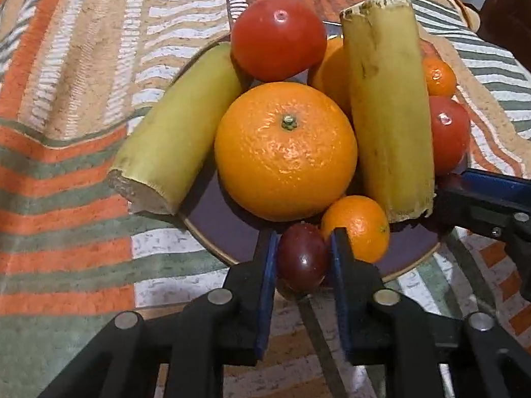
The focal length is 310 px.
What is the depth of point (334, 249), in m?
0.104
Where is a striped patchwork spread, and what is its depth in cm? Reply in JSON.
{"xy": [67, 155], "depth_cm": 15.6}
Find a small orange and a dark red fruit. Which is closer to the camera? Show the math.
Small orange: at (356, 226), depth ≈ 13.0 cm
Dark red fruit: at (302, 256), depth ≈ 11.0 cm
Compare the depths: 11.0 < 13.0
Closer to the camera: dark red fruit
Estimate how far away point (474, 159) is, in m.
0.199
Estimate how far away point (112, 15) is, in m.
0.223
